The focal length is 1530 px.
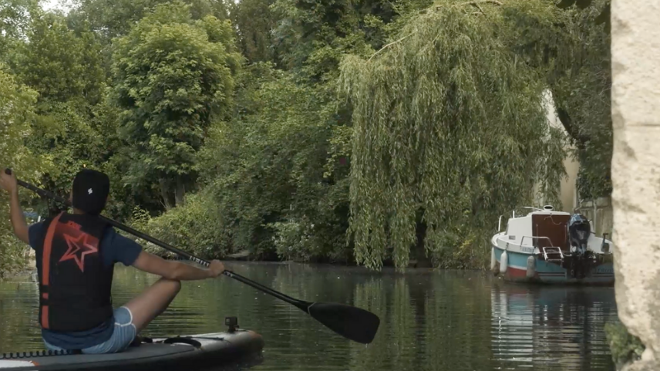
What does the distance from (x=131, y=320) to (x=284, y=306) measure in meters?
8.45

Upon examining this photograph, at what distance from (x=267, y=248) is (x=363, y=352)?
27.3 m

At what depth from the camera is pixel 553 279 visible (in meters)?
24.8

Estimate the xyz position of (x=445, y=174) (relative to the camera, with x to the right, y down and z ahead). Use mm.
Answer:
(1813, -171, 24370)

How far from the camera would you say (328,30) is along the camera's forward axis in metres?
35.5

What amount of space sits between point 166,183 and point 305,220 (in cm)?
1502

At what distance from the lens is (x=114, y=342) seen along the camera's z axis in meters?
9.21

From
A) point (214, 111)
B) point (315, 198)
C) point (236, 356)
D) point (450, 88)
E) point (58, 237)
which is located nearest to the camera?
point (58, 237)

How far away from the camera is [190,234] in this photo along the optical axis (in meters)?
43.3

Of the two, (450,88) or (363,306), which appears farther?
(450,88)

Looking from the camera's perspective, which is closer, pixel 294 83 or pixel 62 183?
pixel 294 83

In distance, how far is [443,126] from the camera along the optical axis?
79.4ft

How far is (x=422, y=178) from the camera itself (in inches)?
969

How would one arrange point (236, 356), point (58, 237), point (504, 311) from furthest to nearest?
point (504, 311), point (236, 356), point (58, 237)

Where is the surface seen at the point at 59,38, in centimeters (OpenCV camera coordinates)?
(-942, -513, 5301)

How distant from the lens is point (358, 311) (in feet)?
34.4

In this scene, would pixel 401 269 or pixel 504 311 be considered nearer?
pixel 504 311

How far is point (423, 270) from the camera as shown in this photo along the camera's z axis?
29964mm

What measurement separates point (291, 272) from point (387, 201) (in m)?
5.81

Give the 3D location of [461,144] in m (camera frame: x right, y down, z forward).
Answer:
(2.05, -0.64, 24.16)

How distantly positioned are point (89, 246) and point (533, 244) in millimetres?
17220

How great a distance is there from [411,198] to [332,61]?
36.5ft

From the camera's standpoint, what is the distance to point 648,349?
401 centimetres
